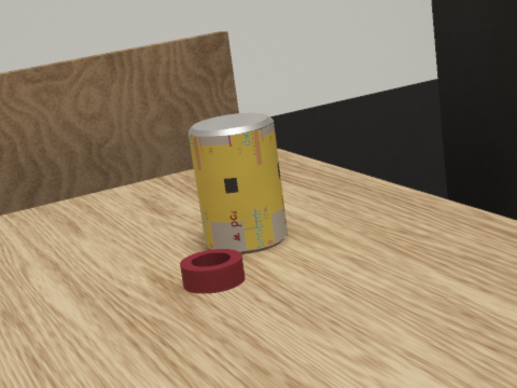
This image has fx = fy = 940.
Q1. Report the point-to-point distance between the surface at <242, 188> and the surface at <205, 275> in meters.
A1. 0.098

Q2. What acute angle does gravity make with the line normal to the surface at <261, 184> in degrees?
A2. 90

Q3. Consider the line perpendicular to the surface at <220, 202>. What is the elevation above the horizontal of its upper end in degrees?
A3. 0

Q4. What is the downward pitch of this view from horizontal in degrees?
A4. 15

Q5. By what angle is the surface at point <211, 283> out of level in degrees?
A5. 90

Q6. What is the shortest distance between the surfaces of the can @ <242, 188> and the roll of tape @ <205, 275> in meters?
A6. 0.034

